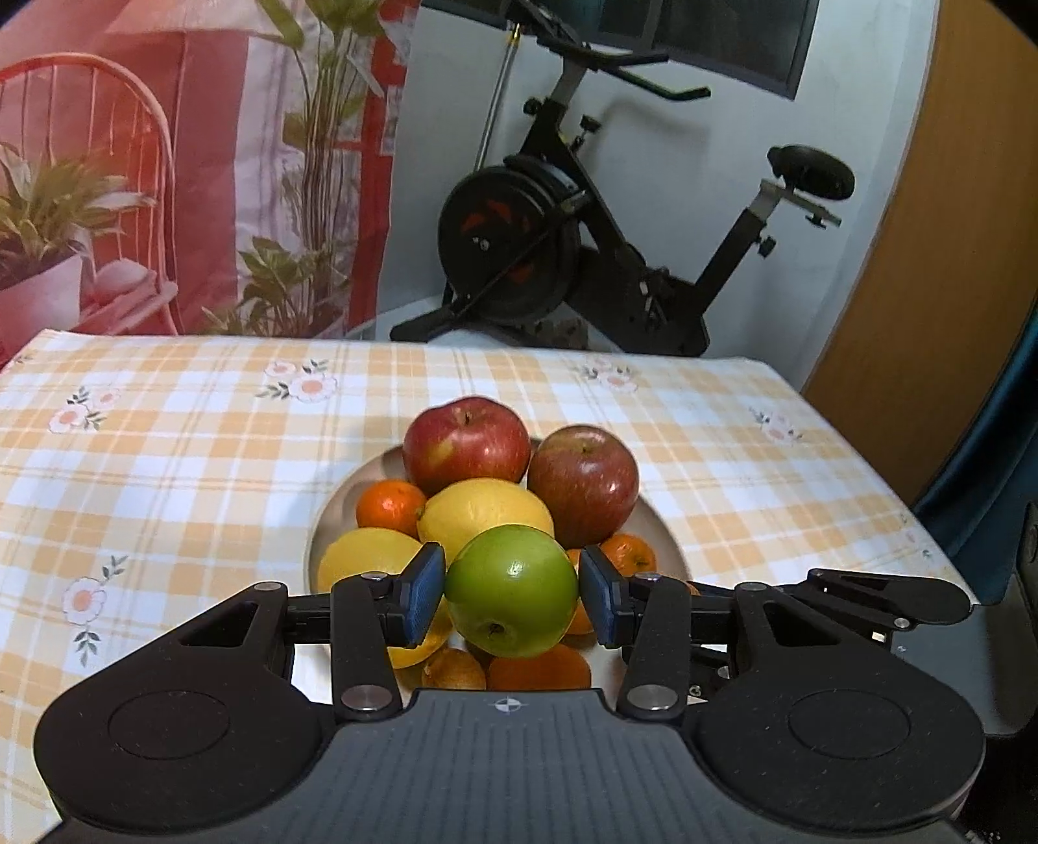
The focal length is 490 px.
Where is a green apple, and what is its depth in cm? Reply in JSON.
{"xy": [510, 590], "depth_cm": 13.5}
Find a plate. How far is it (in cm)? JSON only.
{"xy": [337, 514], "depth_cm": 23.7}
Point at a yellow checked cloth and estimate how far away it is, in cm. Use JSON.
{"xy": [167, 476], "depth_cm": 25.2}
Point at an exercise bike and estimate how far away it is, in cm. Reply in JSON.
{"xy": [513, 256], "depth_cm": 127.1}
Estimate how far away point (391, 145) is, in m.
0.804
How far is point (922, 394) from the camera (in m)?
0.590
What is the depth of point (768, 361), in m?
1.264
